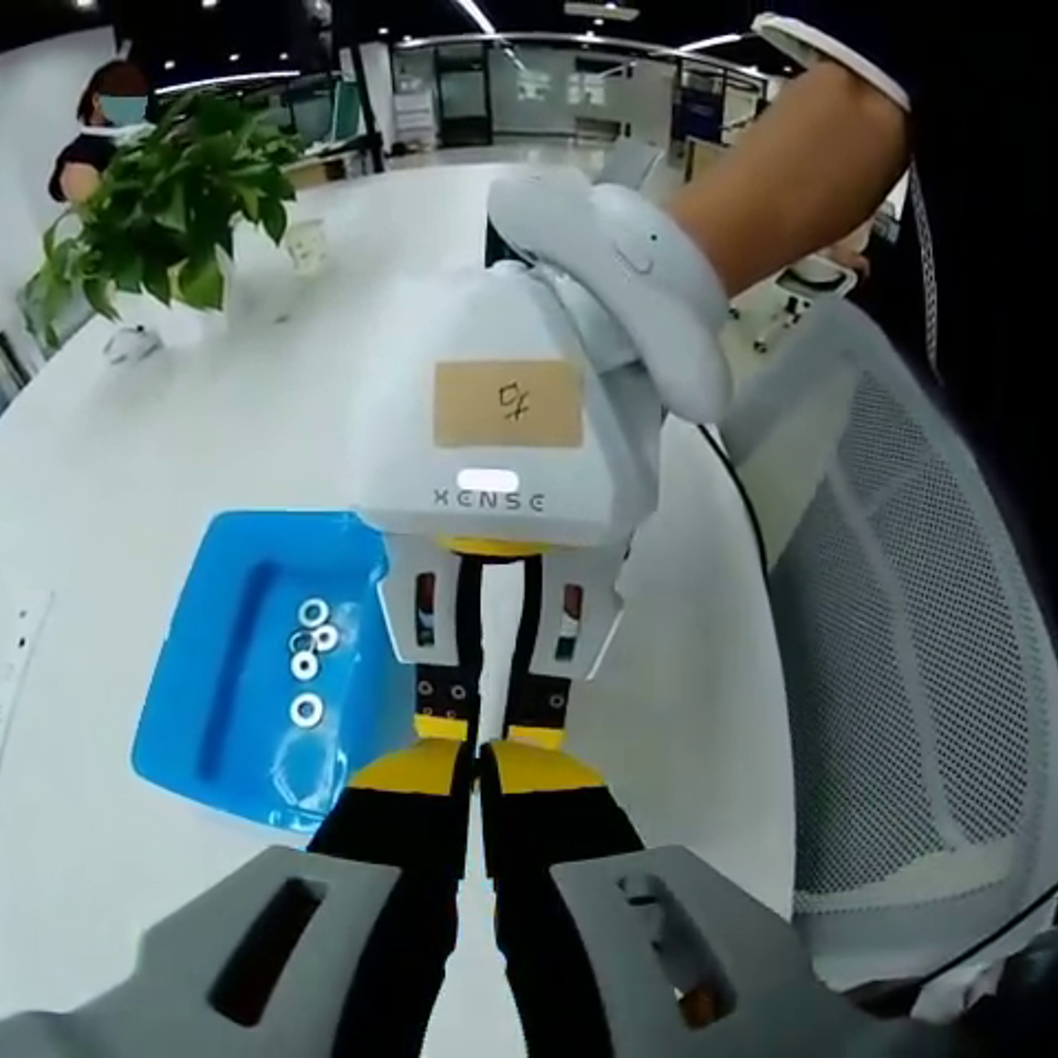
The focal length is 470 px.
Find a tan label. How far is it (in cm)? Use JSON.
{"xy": [490, 402], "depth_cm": 7.8}
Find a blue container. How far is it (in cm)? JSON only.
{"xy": [221, 743], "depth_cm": 22.3}
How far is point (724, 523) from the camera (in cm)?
29.8
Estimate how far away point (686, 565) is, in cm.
28.1
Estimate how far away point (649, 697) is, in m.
0.233
